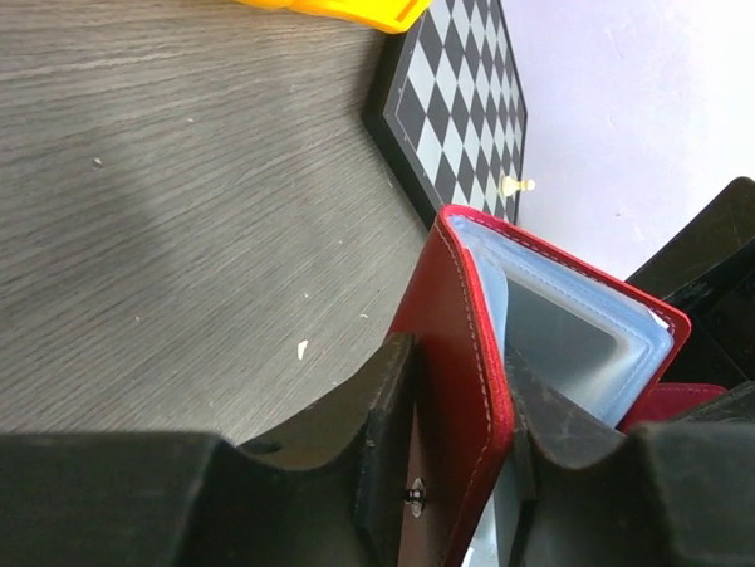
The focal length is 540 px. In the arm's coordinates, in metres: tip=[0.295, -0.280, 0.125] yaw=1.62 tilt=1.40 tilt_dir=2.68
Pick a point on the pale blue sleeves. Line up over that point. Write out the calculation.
Pale blue sleeves: at (565, 332)
Spot straight below the gripper: (445, 343)
Error right in the image ≈ 0.004 m
Error up in the image ≈ 0.003 m
Image right, in the arm's axes = (cos(yaw), sin(yaw)) = (cos(1.62), sin(1.62)) = (-0.049, 0.999)
Image up, in the arm's axes = (-sin(yaw), cos(yaw)) = (-0.999, -0.049)
Move = error right × image right + error up × image up = 0.004 × (-0.049, 0.999) + 0.003 × (-0.999, -0.049) = (-0.003, 0.004) m
Goal = tip + move = (0.295, -0.280) + (-0.003, 0.004) = (0.292, -0.276) m
Length of the move = √((-0.003)² + 0.004²) = 0.005 m
Lined up before the move (within 0.02 m)? 0.005 < 0.02, so yes
